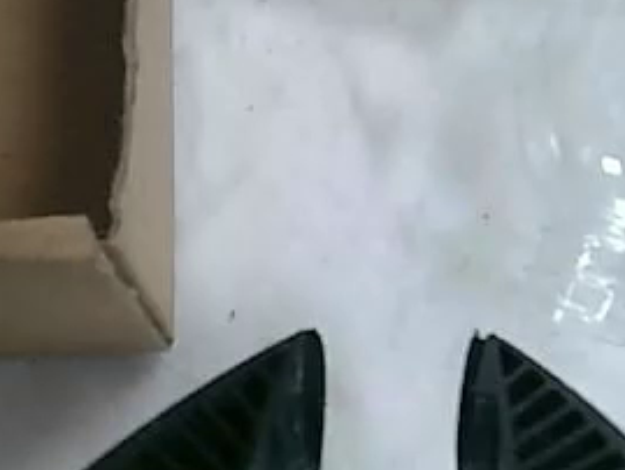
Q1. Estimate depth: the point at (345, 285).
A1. 17 cm

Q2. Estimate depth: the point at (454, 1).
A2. 19 cm

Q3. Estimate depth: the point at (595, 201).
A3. 17 cm

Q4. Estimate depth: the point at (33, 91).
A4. 18 cm

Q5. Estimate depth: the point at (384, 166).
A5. 18 cm

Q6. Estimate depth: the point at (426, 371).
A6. 17 cm

